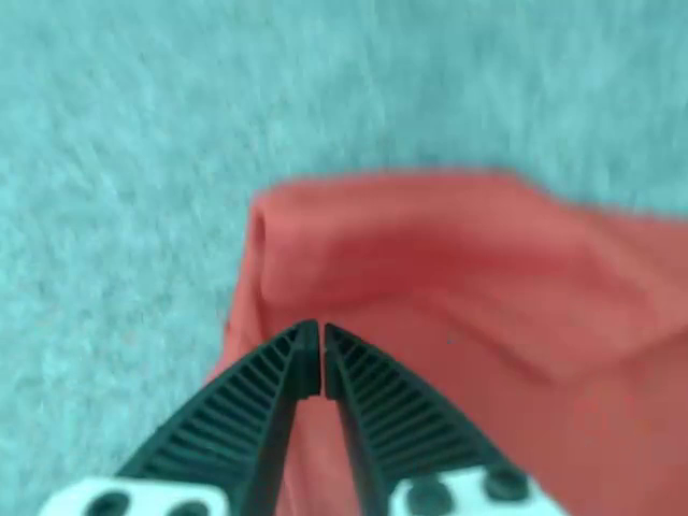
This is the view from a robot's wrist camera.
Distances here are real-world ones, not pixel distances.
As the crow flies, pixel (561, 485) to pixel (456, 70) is 145 millimetres.
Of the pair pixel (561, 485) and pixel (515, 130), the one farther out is pixel (515, 130).
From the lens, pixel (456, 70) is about 184 millimetres away.
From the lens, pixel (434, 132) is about 178 millimetres away.
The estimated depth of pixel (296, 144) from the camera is 179 millimetres.
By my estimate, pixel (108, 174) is 178 millimetres from the camera.
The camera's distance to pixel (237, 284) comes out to 164 millimetres.
